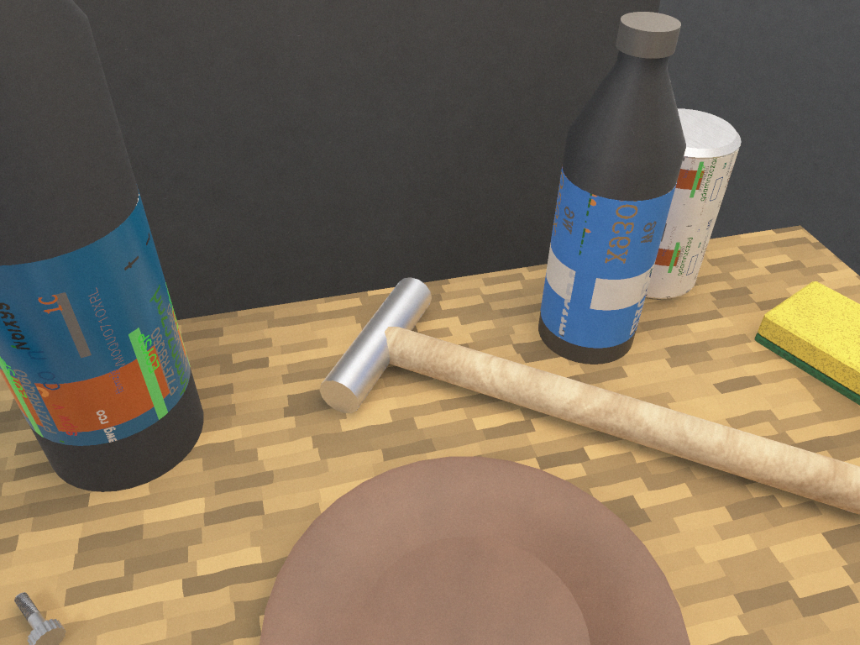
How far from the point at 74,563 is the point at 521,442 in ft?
0.812

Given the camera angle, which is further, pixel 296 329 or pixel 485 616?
pixel 296 329

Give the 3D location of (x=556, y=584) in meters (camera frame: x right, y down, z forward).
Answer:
(0.062, 0.129, 0.351)

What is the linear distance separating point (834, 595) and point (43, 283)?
397 mm

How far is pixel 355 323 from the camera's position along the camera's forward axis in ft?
1.645

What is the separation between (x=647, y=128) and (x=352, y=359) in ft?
0.699

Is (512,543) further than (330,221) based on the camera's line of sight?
No

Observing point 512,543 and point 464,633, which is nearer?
point 464,633

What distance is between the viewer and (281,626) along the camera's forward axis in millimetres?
321

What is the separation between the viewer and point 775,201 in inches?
86.78

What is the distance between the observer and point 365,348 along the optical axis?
1.458 feet

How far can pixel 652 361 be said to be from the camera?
47.7 cm

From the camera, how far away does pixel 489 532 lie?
371 millimetres

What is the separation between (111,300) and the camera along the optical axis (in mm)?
324

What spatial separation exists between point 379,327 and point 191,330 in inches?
5.39

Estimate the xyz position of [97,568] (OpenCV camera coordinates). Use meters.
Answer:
(-0.168, 0.124, 0.359)

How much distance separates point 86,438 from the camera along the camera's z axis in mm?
364
